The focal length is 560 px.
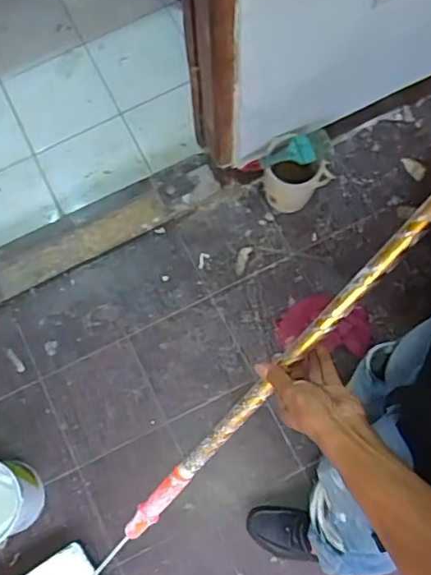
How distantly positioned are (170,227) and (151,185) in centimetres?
14.0

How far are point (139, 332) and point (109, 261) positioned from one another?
0.726 ft

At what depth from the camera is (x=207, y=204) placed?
1.574m

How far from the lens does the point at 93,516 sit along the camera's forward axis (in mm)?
1334

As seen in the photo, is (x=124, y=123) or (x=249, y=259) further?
(x=124, y=123)

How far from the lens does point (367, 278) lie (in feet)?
2.080

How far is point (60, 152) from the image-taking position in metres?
1.771

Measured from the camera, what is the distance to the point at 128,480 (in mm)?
1366

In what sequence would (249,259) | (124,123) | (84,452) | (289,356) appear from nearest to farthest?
(289,356) → (84,452) → (249,259) → (124,123)

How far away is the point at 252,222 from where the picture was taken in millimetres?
1559

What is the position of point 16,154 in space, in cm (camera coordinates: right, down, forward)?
(-63.4, -42.2, 177.4)

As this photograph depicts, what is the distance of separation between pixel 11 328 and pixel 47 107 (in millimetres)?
765

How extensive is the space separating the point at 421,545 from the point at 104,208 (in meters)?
1.320

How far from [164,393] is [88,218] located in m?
0.546

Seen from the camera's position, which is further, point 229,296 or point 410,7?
point 229,296

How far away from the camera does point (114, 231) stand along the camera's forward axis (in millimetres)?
1559

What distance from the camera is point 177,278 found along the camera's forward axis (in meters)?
1.526

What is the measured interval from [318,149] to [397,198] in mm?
307

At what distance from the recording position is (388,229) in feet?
5.029

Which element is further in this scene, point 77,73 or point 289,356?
point 77,73

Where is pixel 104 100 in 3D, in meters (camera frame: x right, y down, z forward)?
(-0.359, -0.602, 1.815)

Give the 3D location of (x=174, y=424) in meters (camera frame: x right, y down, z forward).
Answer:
(-0.104, 0.347, 1.395)

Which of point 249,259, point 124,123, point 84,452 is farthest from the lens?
point 124,123
